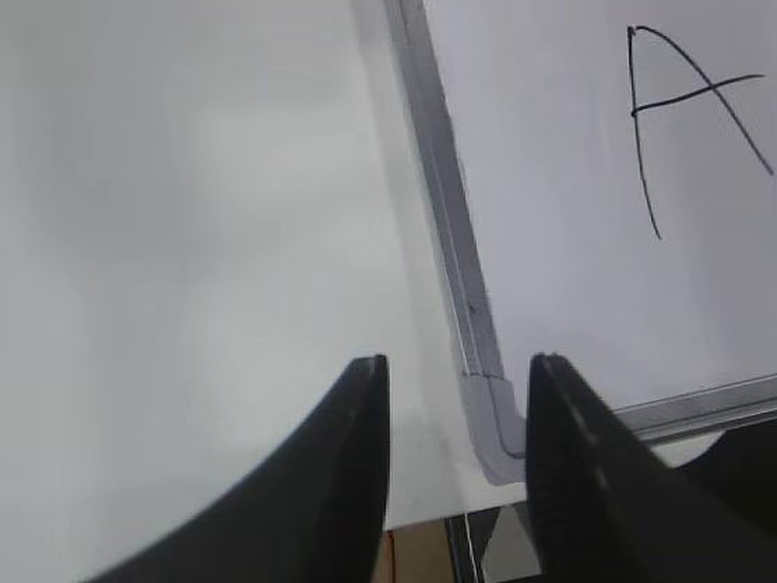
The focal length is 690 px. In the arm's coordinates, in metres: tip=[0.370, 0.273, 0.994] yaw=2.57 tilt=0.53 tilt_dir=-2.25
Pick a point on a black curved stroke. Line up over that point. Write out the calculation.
Black curved stroke: at (713, 87)
Going straight down, the gripper lands at: (424, 368)
Gap right in the picture ≈ 0.151 m
Gap up in the picture ≈ 0.148 m
Picture right, in the arm's axes = (cos(yaw), sin(yaw)) = (cos(2.57), sin(2.57)) = (-0.841, 0.541)
Picture up, in the arm's axes = (-sin(yaw), cos(yaw)) = (-0.541, -0.841)
Move = gap right × picture right + gap up × picture up = 0.151 × (-0.841, 0.541) + 0.148 × (-0.541, -0.841) = (-0.207, -0.043) m
New position = tip + move = (0.370, 0.273) + (-0.207, -0.043) = (0.163, 0.230) m
Length of the move = √((-0.207)² + (-0.043)²) = 0.211 m
Lined up before moving (within 0.02 m)? 0.211 ≥ 0.02, so no
